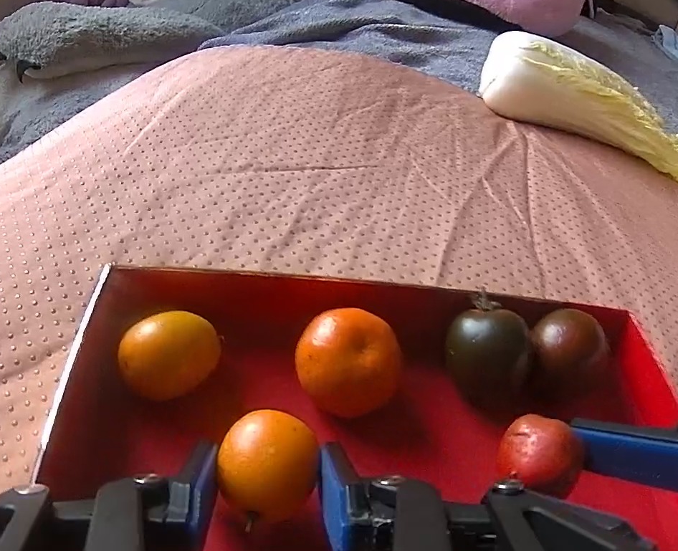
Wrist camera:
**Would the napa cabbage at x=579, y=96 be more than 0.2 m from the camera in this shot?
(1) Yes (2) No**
1

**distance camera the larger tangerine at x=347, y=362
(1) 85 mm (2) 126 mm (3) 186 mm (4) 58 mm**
3

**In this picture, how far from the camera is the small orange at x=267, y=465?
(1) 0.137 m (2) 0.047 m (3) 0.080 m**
1

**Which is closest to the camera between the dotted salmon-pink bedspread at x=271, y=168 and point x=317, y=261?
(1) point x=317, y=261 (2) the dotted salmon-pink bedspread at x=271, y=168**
1

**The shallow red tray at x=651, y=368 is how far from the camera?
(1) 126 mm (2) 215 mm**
2

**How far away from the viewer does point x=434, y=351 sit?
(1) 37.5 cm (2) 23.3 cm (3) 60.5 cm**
2

